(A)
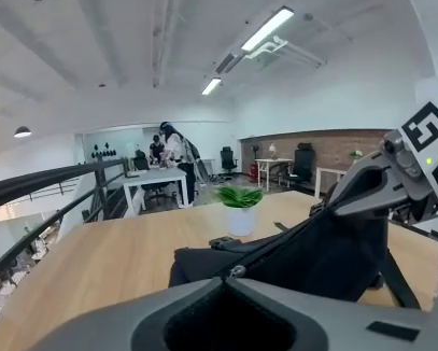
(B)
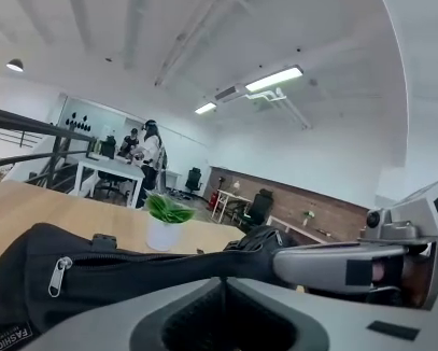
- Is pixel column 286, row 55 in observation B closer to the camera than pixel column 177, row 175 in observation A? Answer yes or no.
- no
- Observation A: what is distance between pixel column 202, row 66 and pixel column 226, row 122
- 7.5 feet
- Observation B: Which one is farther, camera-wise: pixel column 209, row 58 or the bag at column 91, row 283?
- pixel column 209, row 58
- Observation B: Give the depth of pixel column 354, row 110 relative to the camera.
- 8.4 feet
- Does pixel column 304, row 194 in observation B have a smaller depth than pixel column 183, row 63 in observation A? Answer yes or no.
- yes
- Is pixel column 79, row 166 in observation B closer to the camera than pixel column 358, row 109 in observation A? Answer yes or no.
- yes
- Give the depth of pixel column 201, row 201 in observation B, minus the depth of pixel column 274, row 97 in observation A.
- 4.7 feet
